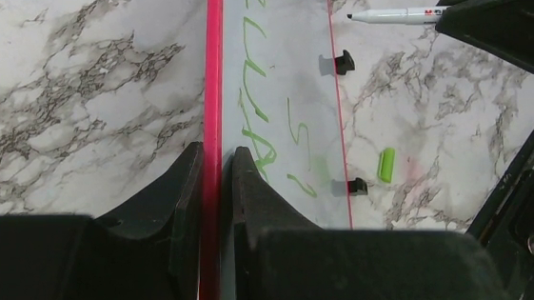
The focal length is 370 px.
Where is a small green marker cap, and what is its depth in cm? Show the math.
Position in the image: (386, 158)
Endpoints: (383, 181), (388, 148)
Apparent span = sqrt((388 - 383)**2 + (181 - 148)**2) = 33 px
Real span ~ 4.1 cm
Distance = focal length * real span / apparent span = 370 * 4.1 / 33 = 46.0 cm
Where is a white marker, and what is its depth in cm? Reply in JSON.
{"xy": [407, 15], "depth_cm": 20.3}
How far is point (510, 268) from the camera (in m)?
0.442
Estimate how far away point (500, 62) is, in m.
0.564
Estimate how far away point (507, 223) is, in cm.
46.3
